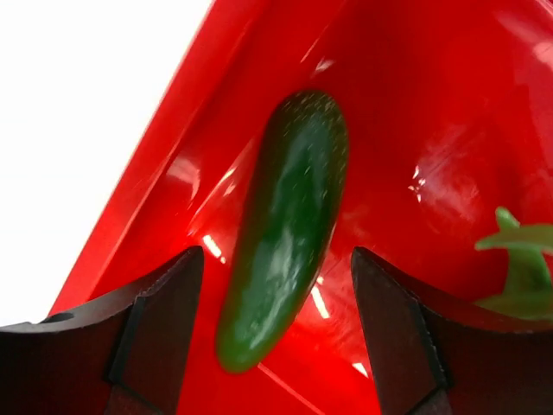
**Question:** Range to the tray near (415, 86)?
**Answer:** approximately 15.0 centimetres

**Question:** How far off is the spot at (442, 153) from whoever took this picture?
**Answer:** approximately 15.9 centimetres

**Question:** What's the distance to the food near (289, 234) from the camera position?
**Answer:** approximately 14.8 centimetres

